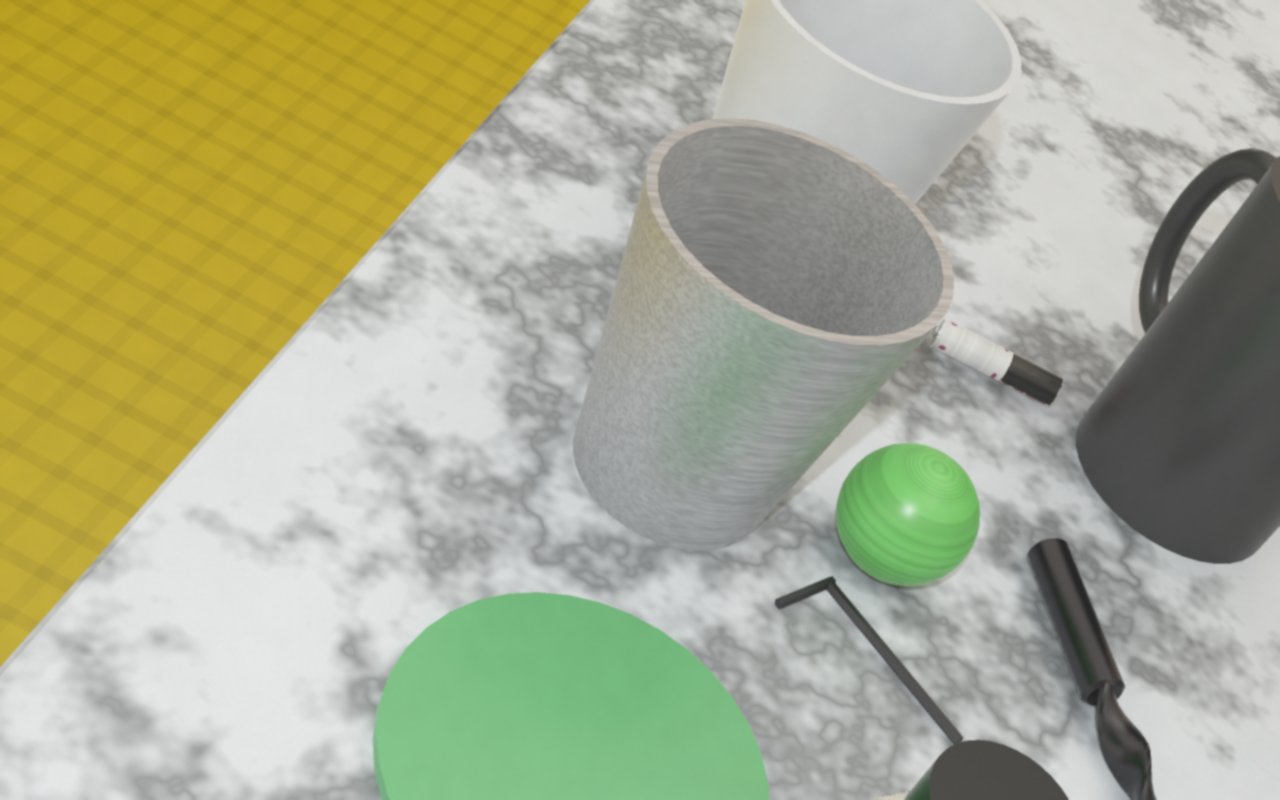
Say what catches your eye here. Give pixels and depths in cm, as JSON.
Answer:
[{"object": "cup", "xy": [732, 369], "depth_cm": 42.5}, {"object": "hex key", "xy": [877, 645], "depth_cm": 47.9}]

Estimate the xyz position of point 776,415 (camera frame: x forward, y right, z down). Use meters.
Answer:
(0.434, 0.034, 0.004)

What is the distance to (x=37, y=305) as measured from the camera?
1602 millimetres

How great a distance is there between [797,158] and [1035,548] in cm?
14.0

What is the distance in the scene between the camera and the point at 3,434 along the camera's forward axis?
1488 millimetres

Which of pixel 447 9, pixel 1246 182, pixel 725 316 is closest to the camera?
pixel 725 316

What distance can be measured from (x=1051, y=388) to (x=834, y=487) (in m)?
0.10

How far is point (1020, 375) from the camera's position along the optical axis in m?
0.58

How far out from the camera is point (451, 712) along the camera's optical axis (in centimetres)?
41.2

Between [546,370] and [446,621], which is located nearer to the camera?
[446,621]

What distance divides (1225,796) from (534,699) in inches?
7.94

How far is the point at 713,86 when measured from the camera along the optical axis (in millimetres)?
653

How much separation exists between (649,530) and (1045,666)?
0.12 meters

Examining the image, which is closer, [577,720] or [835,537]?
[577,720]

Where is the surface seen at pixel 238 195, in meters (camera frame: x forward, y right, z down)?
(1.803, -0.409, -0.208)

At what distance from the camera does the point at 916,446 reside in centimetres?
48.7

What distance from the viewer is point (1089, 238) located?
67.2 cm

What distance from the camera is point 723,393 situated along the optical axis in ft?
1.42
